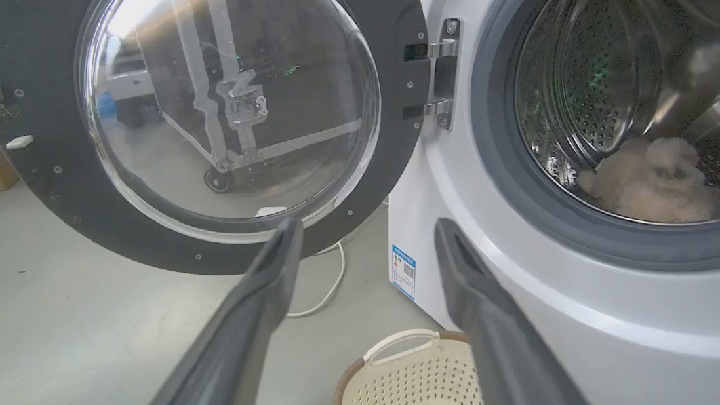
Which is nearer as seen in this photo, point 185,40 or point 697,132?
point 185,40

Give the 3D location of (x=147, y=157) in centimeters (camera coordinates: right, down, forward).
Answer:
(-22.2, -4.7, 34.3)

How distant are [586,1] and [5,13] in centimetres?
81.5

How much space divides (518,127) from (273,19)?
0.342 meters

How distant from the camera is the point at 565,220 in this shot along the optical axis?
1.296 ft

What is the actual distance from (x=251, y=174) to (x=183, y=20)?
0.164 m

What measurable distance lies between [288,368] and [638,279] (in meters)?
0.558

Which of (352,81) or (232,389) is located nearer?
(232,389)

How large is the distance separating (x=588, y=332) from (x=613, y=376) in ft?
0.196

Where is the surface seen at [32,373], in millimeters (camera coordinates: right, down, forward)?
(-647, 338, 610)

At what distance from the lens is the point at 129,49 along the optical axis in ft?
0.979

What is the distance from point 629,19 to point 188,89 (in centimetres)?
70.0

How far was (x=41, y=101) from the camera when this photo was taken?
29.3 centimetres

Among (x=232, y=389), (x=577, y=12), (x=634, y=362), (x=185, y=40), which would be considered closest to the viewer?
(x=232, y=389)

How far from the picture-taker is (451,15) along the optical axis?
41.9 cm

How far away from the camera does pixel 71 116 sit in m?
0.307

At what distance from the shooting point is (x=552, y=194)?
1.439 feet

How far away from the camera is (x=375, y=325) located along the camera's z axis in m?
0.683

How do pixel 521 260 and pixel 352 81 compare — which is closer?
pixel 352 81

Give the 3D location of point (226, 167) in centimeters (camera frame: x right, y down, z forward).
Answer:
(-15.2, -3.9, 37.7)

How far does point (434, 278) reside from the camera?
1.976 feet

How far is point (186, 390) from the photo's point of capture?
2.25 inches

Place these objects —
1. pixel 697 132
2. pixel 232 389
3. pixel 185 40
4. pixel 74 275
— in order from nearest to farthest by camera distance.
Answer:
pixel 232 389 → pixel 185 40 → pixel 697 132 → pixel 74 275
